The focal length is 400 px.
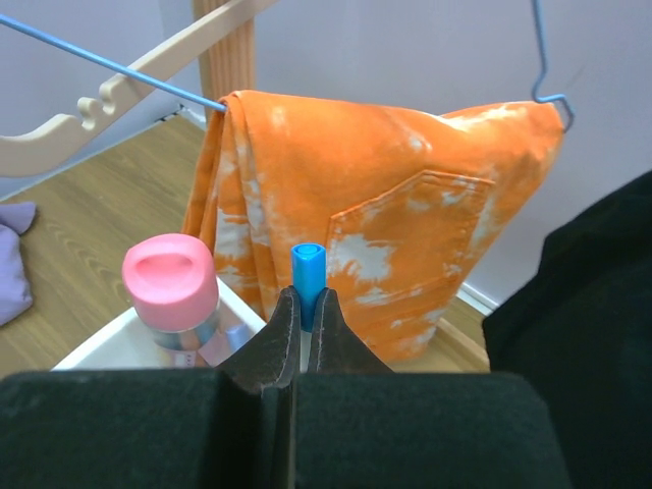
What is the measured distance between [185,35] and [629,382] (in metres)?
0.279

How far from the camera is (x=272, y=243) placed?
0.268 metres

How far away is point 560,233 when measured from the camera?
27.8 centimetres

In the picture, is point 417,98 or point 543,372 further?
point 417,98

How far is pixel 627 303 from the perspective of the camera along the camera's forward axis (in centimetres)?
17.6

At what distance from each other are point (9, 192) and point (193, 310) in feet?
2.135

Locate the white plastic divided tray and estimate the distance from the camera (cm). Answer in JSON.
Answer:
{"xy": [97, 344], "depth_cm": 23.5}

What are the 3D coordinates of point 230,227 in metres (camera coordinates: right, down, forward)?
(-0.067, -0.013, 0.272)

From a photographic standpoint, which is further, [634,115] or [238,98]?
[634,115]

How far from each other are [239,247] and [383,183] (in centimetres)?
11.4

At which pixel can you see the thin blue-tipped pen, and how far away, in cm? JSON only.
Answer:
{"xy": [308, 265], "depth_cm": 13.2}

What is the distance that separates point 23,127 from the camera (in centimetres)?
62.9

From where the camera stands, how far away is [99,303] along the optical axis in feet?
1.724

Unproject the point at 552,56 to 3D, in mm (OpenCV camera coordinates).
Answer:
(215, -183, 380)

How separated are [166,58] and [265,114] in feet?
0.216

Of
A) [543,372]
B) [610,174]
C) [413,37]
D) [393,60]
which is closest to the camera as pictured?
[543,372]

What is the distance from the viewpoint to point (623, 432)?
0.516ft

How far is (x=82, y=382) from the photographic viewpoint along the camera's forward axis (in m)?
0.034

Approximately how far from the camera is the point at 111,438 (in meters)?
0.031
